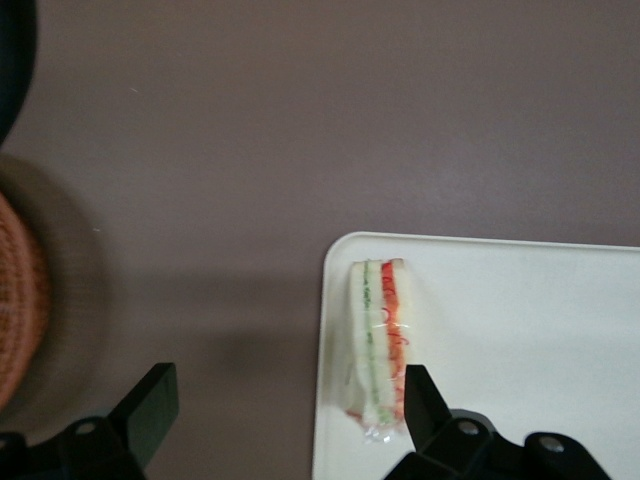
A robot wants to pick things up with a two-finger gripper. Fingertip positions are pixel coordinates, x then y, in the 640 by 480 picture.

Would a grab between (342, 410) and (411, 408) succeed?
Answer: Yes

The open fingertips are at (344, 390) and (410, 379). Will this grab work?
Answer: Yes

